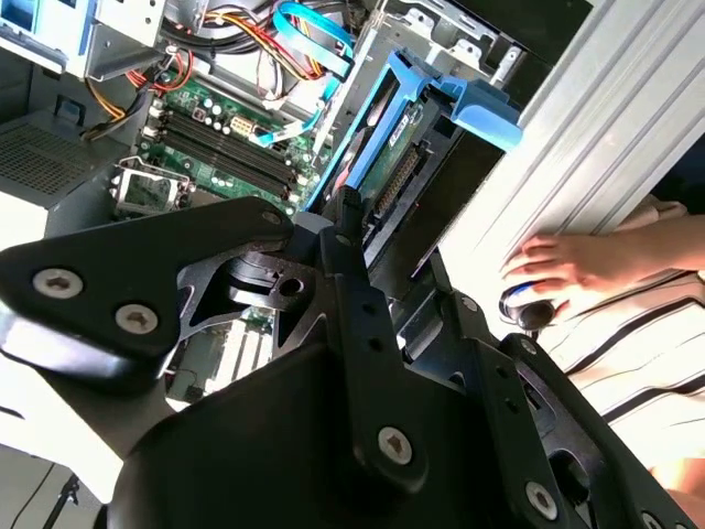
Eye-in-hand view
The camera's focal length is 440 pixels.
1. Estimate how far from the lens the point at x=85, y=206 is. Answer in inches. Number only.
15.1
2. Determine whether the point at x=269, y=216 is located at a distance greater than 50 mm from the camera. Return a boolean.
true
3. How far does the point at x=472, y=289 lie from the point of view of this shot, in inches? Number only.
21.9
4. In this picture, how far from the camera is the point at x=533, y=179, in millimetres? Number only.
480
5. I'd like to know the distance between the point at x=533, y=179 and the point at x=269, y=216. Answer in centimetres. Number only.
43.8
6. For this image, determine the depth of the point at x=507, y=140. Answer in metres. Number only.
0.122
